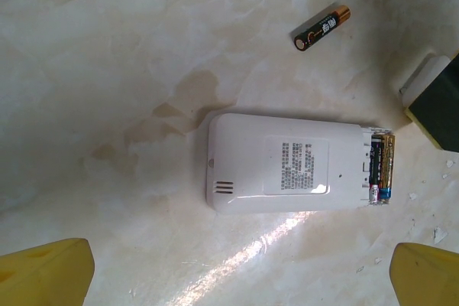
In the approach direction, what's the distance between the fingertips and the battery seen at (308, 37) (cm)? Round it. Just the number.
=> 12
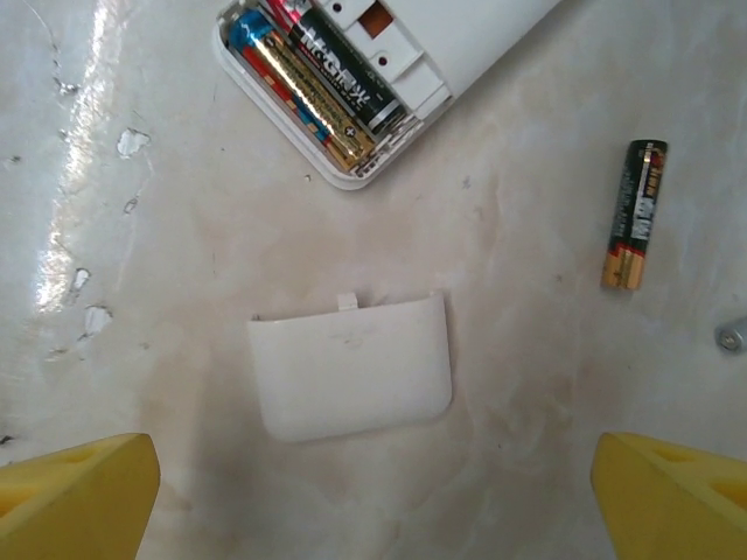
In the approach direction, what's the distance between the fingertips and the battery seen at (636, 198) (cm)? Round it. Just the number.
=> 6
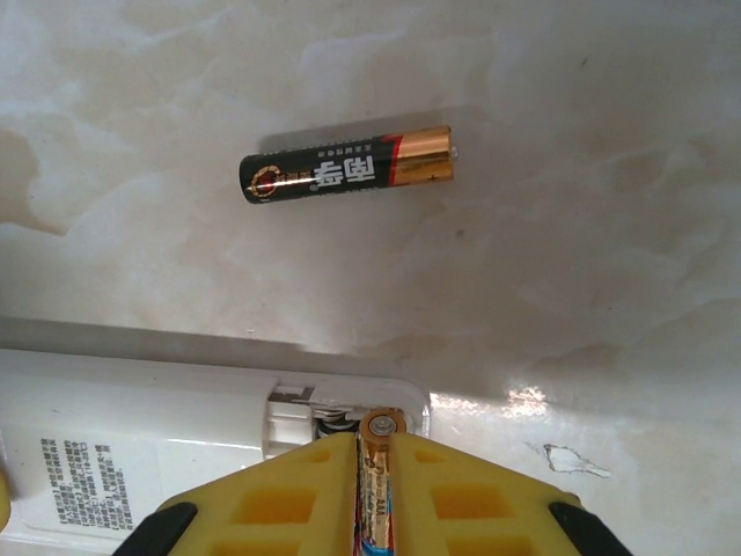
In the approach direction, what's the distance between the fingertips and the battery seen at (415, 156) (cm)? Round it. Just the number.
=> 2
